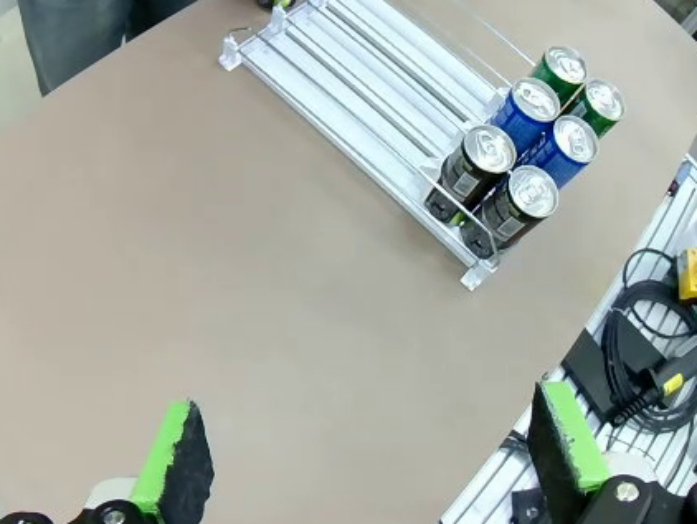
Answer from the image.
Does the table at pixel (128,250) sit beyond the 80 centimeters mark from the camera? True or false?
False.
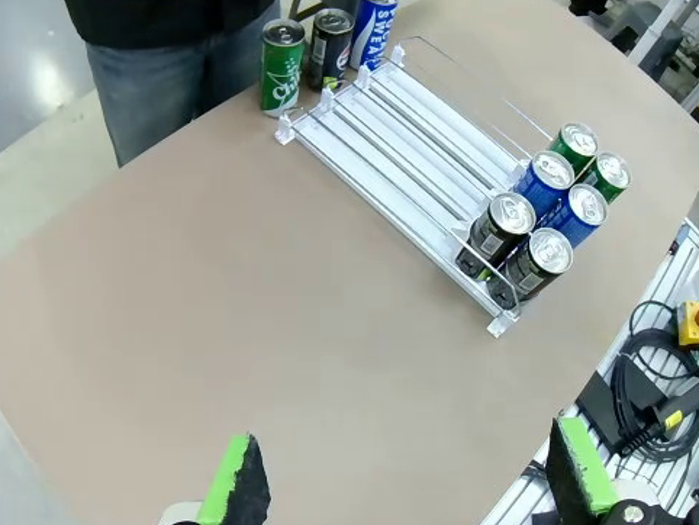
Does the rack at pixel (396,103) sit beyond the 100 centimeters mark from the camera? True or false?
False.
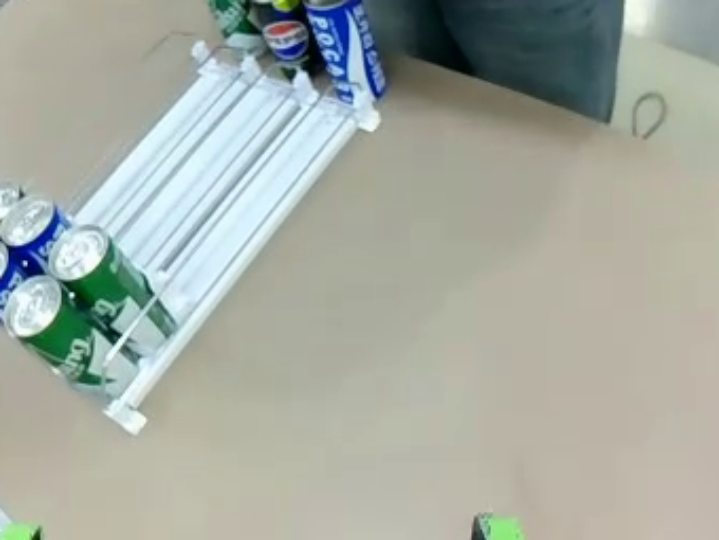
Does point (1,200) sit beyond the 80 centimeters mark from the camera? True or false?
False.
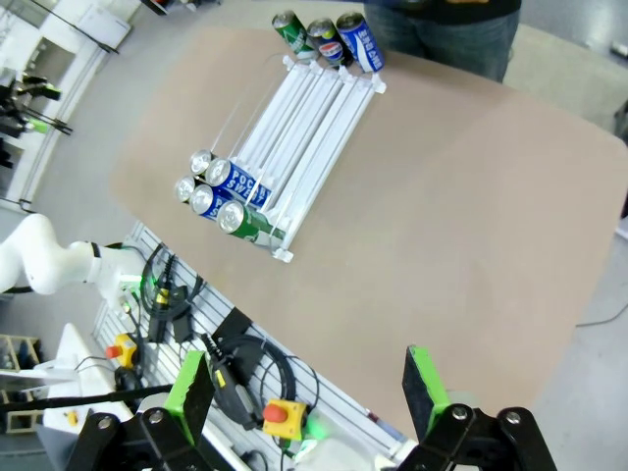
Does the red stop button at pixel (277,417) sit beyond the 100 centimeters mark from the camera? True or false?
False.
